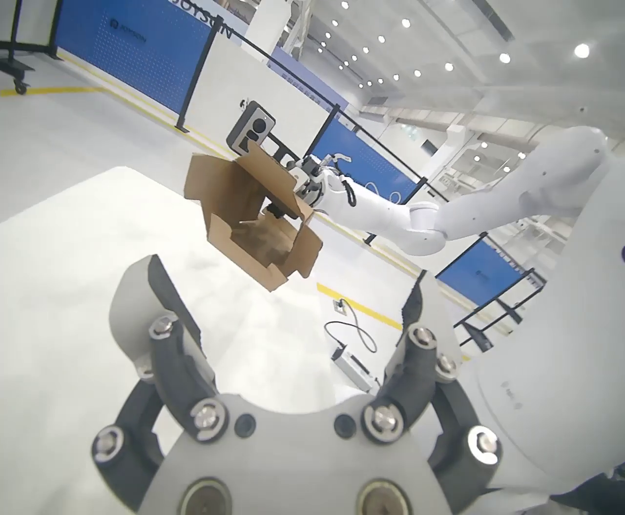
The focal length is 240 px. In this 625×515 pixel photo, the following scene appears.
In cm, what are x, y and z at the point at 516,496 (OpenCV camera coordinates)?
(31.3, 33.8, 28.4)

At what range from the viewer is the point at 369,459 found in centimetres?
5.0

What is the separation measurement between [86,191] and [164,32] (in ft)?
9.467

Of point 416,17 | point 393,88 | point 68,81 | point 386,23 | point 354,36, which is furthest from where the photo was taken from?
point 393,88

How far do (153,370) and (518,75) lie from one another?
19.754ft

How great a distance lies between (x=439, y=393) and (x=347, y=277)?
7.523ft

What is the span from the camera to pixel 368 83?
19.563ft

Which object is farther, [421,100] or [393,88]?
[393,88]

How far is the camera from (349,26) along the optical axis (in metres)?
5.061

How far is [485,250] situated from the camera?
338.6 centimetres

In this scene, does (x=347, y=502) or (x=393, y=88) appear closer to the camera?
(x=347, y=502)

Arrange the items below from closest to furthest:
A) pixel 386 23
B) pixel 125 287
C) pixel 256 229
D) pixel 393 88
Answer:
pixel 125 287, pixel 256 229, pixel 386 23, pixel 393 88

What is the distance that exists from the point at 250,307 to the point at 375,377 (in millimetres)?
1243

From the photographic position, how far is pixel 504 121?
4269 millimetres

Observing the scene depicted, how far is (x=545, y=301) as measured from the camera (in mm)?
304

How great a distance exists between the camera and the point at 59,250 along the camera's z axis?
32.4 centimetres

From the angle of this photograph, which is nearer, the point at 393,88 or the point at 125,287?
the point at 125,287

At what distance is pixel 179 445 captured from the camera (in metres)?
0.052

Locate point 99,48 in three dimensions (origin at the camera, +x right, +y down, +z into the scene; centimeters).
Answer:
(-207.5, -223.1, 216.6)

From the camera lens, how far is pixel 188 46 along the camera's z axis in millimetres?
2202

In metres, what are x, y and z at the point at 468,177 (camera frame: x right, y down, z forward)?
(3.653, -1.805, 4.844)

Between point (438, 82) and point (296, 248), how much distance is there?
22.923 ft

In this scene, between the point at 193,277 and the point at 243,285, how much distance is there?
10.8 cm
